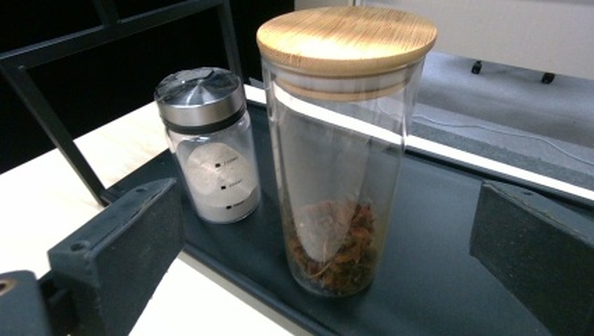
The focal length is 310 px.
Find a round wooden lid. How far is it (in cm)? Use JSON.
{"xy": [349, 41], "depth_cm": 10.4}
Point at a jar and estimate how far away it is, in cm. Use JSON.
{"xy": [199, 94], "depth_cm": 18.5}
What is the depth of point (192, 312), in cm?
19.9
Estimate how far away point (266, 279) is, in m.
0.21
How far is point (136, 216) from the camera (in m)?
0.06
